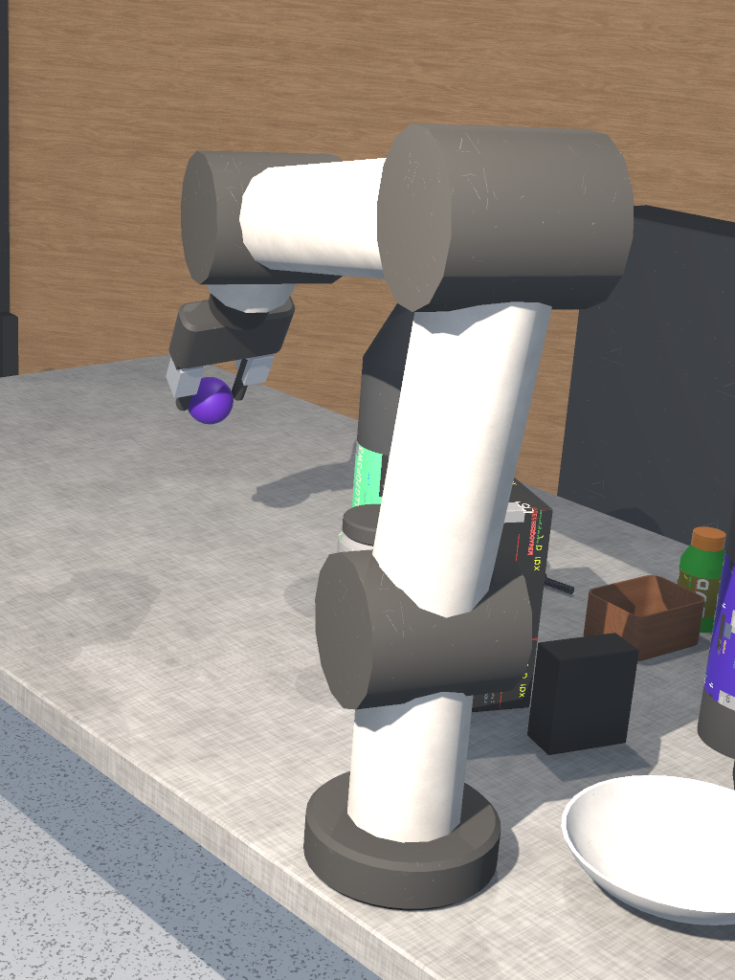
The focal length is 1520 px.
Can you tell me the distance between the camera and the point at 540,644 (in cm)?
117.0

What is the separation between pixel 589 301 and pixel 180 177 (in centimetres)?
314.1

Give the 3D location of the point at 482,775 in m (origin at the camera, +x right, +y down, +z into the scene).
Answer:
(0.086, 0.213, 1.134)

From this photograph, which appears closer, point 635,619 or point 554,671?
point 554,671

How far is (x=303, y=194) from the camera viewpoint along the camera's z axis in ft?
3.279

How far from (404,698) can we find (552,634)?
1.560 feet

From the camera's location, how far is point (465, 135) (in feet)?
2.596

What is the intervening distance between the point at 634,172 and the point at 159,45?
120.4 centimetres

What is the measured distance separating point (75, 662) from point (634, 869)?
1.635 ft

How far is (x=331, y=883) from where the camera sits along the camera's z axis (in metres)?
0.975

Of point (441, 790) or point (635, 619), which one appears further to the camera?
point (635, 619)

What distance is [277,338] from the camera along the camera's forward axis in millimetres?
1295

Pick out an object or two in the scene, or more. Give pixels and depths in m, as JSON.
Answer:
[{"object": "bolt", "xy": [558, 586], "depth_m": 1.480}, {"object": "bowl", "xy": [658, 845], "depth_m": 1.052}]

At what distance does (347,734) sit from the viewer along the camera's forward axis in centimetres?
118.0

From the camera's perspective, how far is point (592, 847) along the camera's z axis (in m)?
1.028

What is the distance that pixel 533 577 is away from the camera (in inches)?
47.41

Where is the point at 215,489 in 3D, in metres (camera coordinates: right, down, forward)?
(-0.169, -0.001, 1.697)

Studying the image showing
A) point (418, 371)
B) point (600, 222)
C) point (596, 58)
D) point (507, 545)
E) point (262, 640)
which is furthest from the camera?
point (596, 58)
